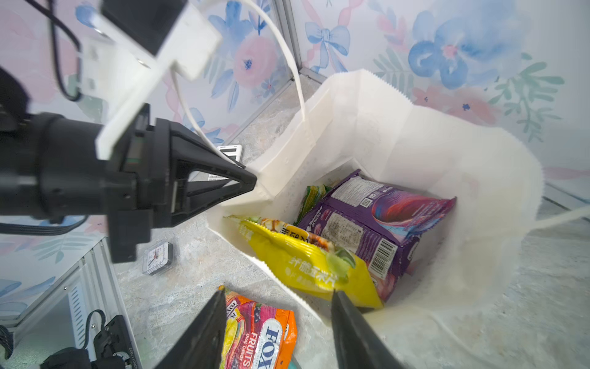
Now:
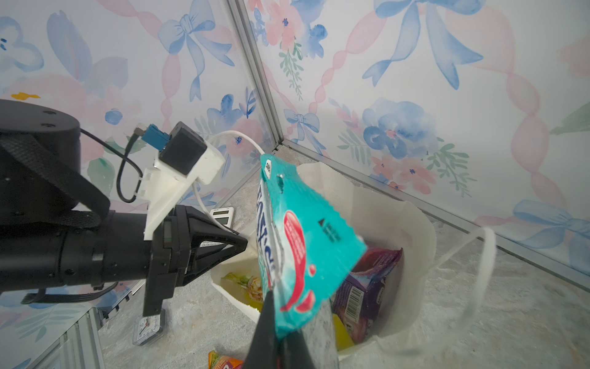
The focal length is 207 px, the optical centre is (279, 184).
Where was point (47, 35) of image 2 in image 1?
out of view
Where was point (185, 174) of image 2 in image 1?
[154, 53]
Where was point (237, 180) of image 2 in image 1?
[246, 116]
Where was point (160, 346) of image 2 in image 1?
[169, 277]
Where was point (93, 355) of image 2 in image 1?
[109, 279]
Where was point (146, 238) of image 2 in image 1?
[100, 156]
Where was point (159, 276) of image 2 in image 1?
[122, 212]
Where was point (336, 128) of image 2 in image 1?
[372, 48]
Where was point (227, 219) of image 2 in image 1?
[234, 157]
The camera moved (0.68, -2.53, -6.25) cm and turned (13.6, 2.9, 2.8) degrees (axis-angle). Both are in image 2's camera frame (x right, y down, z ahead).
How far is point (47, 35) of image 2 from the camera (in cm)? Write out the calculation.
Match in image 1: out of view, so can't triangulate
Estimated depth ≈ 32.5 cm
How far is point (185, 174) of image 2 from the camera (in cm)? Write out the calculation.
Match in image 1: (154, 53)
Lens distortion: small, but non-square pixels can throw off triangulation
Estimated depth ≈ 18.0 cm
